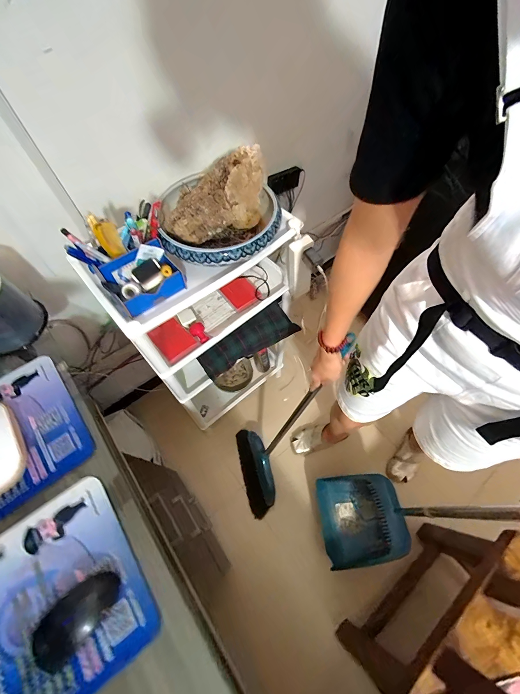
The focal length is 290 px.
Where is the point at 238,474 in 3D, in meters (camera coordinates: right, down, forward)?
(-0.088, 0.529, 1.204)

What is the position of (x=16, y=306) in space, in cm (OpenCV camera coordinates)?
(-49.1, -8.1, 58.4)

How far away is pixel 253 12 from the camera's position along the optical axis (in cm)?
69.2

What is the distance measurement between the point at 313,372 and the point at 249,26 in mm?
843

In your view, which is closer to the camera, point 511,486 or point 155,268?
point 155,268

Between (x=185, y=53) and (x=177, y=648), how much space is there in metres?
1.076

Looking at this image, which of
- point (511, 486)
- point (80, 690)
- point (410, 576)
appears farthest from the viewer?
point (511, 486)

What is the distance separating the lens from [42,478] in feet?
1.529

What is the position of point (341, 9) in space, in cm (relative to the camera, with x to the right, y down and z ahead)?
(24.6, -101.7, 87.5)

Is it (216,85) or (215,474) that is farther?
(215,474)

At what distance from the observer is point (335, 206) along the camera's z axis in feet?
4.287

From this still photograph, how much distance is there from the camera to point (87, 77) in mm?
440

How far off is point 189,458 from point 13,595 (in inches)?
30.74

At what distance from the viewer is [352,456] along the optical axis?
1.233 m

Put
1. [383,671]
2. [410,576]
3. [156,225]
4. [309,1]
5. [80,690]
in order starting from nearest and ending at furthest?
[80,690]
[156,225]
[383,671]
[309,1]
[410,576]

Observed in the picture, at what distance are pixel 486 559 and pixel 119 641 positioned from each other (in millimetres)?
807

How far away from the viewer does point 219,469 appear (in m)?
1.192

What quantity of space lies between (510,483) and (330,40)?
1604mm

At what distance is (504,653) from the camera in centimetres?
58.4

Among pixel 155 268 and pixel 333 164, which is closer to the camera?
pixel 155 268

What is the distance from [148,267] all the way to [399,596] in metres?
1.176

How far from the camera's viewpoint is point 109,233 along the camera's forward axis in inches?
19.30

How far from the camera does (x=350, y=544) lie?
0.943 m
